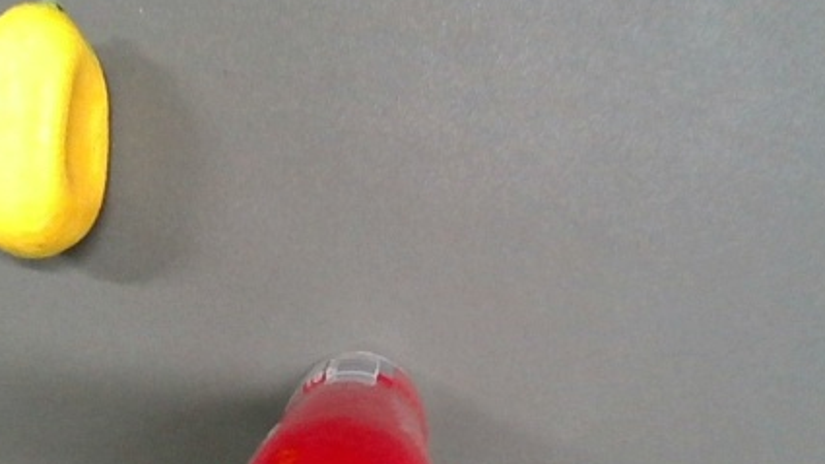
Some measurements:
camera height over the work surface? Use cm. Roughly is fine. ~28 centimetres
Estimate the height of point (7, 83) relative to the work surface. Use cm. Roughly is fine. ~5 centimetres
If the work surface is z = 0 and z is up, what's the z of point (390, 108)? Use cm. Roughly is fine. ~0 centimetres
